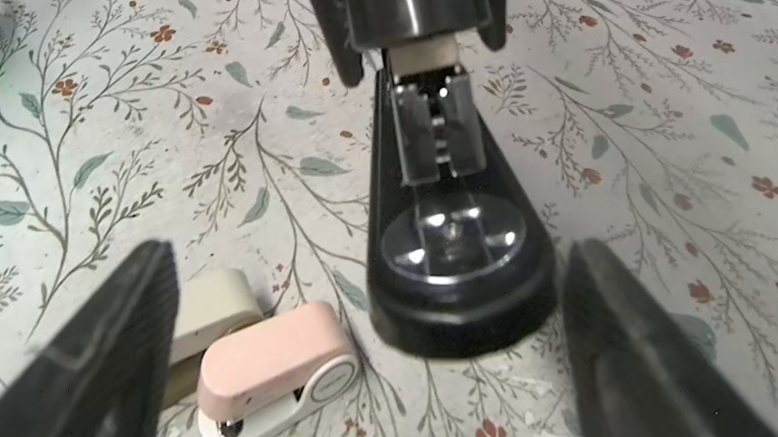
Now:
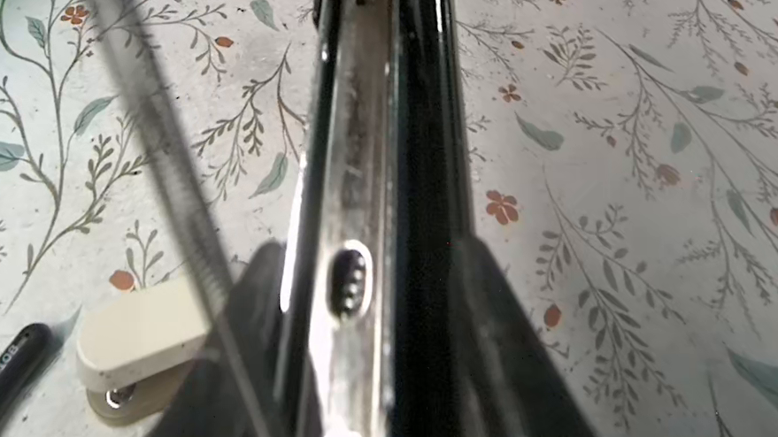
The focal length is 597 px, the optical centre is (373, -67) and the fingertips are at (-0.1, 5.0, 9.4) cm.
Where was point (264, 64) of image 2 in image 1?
[241, 116]
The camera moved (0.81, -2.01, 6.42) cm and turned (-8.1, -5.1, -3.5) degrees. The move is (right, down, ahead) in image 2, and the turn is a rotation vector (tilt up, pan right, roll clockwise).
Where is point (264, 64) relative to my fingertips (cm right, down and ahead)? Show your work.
Match in image 1: (241, 116)
Lens distortion: small, but non-square pixels can throw off triangulation
Depth ≈ 35.1 cm
Right of the camera ≈ -6.4 cm
Down from the camera ≈ 7.2 cm
Offset = (right, down, depth) − fingertips = (-6.4, 7.2, 35.1) − (-0.1, 5.0, 9.4) = (-6.3, 2.2, 25.7) cm
If I closed now, would that point be between the fingertips? no
